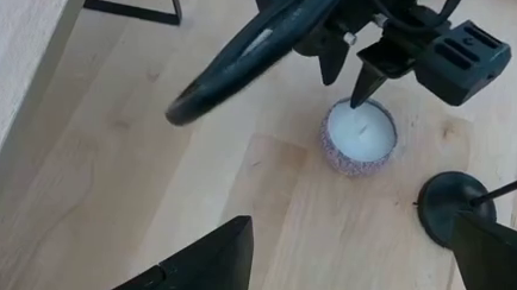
### Which vertical rule-of-thirds line is the round purple-patterned tin at 360,136 farther from: left or right?
[1] left [2] right
1

### Facing the lens head-on, would the speckled white cup at 356,168 be off to your left or right?
[1] right [2] left
2

